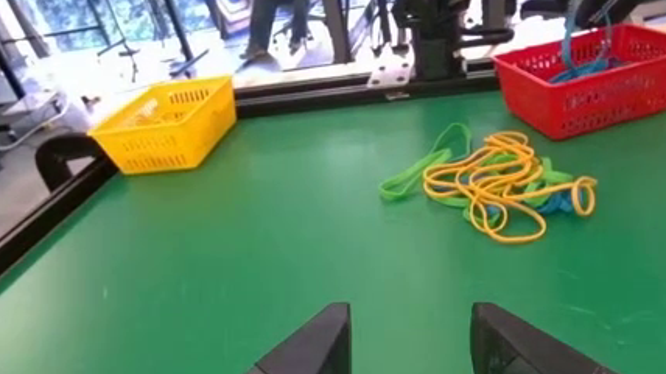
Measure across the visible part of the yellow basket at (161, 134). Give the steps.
Real span: about 16.2 cm
Opposite edges: (91, 135), (236, 119)
Span in pixels = sqrt((236 - 91)^2 + (135 - 119)^2) = 146 px
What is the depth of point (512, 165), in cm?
39.0
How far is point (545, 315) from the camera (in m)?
0.283
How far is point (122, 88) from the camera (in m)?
3.607
